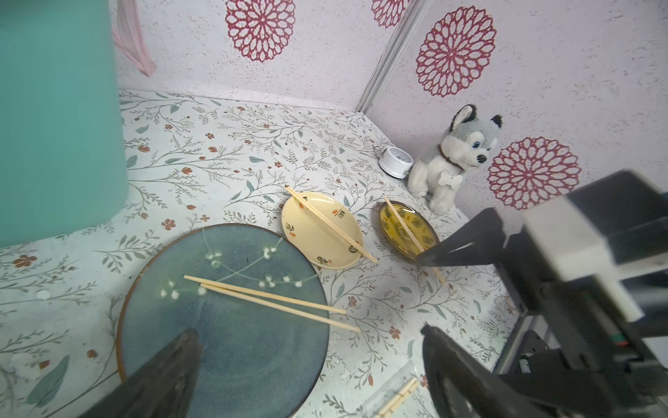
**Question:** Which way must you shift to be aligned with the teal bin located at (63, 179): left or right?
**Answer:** left

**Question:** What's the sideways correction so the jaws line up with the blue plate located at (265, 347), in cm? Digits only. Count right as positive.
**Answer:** -6

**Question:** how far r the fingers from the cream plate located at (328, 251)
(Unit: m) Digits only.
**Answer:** 0.28

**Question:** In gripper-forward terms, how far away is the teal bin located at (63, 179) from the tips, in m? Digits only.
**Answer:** 0.14

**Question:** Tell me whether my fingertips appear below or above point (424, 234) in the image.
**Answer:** below

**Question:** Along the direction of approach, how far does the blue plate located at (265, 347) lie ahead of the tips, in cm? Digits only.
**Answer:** 10

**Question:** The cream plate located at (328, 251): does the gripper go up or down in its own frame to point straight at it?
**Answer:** down

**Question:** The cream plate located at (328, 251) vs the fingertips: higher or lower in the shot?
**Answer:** higher

